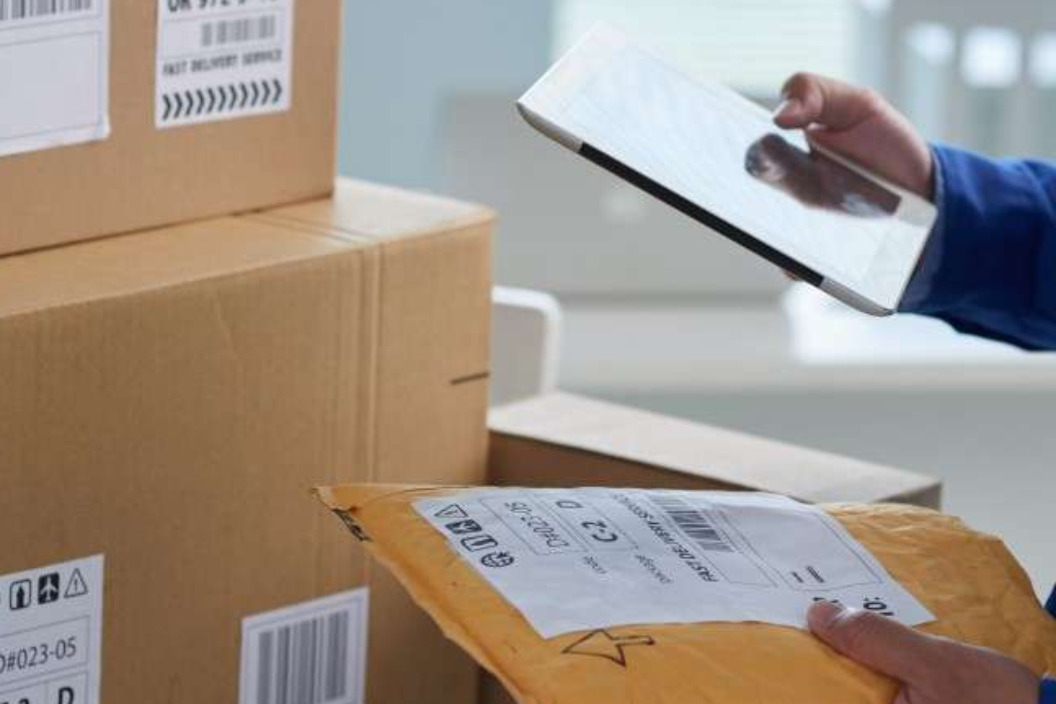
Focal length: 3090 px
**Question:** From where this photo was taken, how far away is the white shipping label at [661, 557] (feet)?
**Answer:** About 4ft

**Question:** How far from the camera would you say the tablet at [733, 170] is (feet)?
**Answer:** About 5ft

